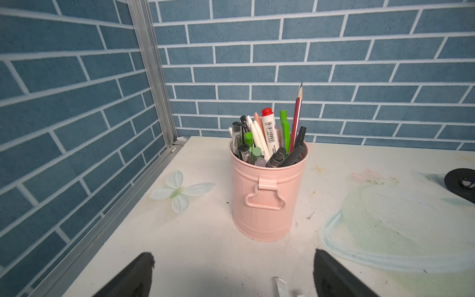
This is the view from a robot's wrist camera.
(1) Relative to the TCP, is the pink cup off to the right? Yes or no?
Solution: yes
(2) How much approach distance remains between the fingertips and the pink cup?
Solution: approximately 7.6 centimetres
